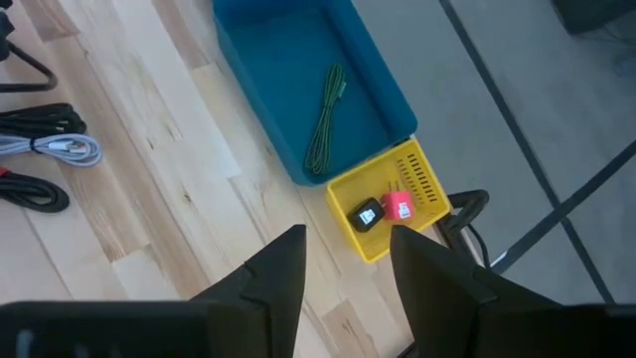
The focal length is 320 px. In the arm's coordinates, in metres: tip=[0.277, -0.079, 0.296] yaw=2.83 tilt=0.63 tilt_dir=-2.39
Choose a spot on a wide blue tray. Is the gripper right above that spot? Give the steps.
Wide blue tray: pixel (297, 69)
Spot straight below the gripper: (246, 239)
Gap right in the image ≈ 0.064 m
Gap up in the image ≈ 0.245 m
Image right, in the arm's axes = (cos(yaw), sin(yaw)) = (cos(2.83), sin(2.83)) = (-0.952, 0.307)
Image up, in the arm's axes = (-sin(yaw), cos(yaw)) = (-0.307, -0.952)
Move = gap right · image right + gap up · image up = 0.064 · (-0.952, 0.307) + 0.245 · (-0.307, -0.952) = (-0.136, -0.214) m
Target = tip + move = (0.277, -0.079) + (-0.136, -0.214) = (0.141, -0.293) m
Distance to move = √((-0.136)² + (-0.214)²) = 0.254 m
Lined up (within 0.02 m)? 0.254 ≥ 0.02, so no
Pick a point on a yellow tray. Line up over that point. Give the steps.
Yellow tray: pixel (366, 185)
Spot straight below the gripper: (246, 239)
Gap right in the image ≈ 0.169 m
Gap up in the image ≈ 0.078 m
Image right, in the arm's axes = (cos(yaw), sin(yaw)) = (cos(2.83), sin(2.83)) = (-0.952, 0.307)
Image up, in the arm's axes = (-sin(yaw), cos(yaw)) = (-0.307, -0.952)
Move = gap right · image right + gap up · image up = 0.169 · (-0.952, 0.307) + 0.078 · (-0.307, -0.952) = (-0.185, -0.022) m
Target = tip + move = (0.277, -0.079) + (-0.185, -0.022) = (0.092, -0.101) m
Distance to move = √((-0.185)² + (-0.022)²) = 0.186 m
Lined up before moving (within 0.02 m)? 0.186 ≥ 0.02, so no
